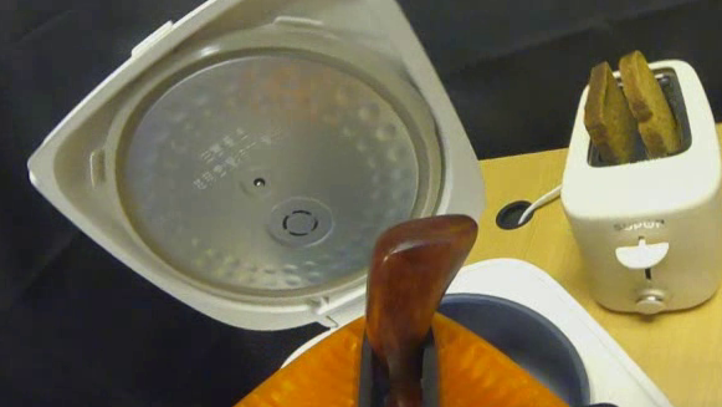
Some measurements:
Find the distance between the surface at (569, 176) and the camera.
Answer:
0.275 m.
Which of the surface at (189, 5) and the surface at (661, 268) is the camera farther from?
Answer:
The surface at (189, 5).
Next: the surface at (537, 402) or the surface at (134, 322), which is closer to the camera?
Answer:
The surface at (537, 402).
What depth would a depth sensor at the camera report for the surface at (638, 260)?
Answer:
0.221 m.
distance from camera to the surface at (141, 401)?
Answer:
0.723 m.
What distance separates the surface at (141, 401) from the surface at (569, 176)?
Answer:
0.981 m.
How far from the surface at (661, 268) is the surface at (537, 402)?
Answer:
0.224 m.
